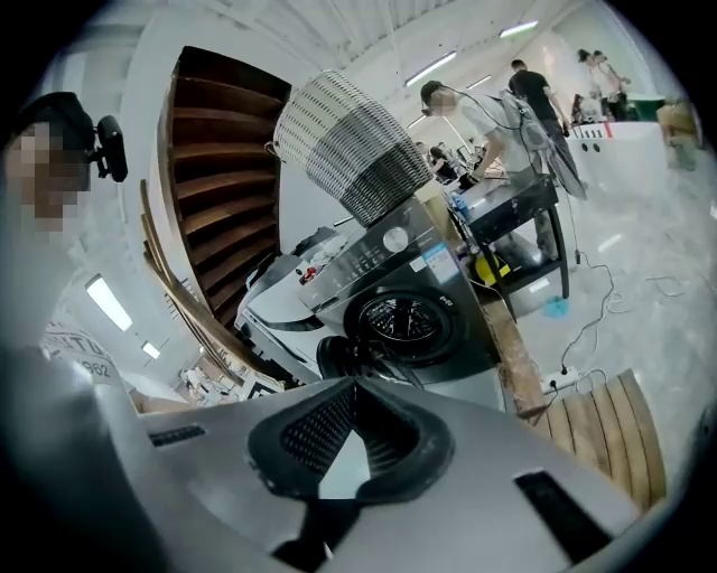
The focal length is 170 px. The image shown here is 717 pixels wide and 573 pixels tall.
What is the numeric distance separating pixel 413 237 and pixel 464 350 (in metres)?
0.517

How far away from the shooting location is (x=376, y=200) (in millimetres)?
448

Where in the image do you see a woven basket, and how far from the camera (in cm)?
[352,139], 34.7 cm

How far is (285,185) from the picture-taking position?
1668 mm

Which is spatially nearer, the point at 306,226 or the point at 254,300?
the point at 254,300

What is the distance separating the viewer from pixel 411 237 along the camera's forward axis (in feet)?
1.395

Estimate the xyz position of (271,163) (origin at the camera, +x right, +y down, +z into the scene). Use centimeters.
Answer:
(-98.0, -145.4, 150.8)

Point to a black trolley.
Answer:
(522, 225)

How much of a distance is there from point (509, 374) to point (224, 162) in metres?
2.331

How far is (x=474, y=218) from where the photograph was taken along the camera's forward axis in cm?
69.0

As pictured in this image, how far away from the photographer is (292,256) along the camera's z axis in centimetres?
114.3

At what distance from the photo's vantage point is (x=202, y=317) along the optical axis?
52.16 inches

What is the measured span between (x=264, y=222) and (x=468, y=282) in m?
2.125

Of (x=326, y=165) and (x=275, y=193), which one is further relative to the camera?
(x=275, y=193)

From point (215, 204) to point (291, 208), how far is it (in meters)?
0.867

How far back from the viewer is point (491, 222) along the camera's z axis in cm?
64.1

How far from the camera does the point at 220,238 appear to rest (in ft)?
4.238

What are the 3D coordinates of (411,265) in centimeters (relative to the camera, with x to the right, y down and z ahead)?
(15.0, -7.7, 46.4)
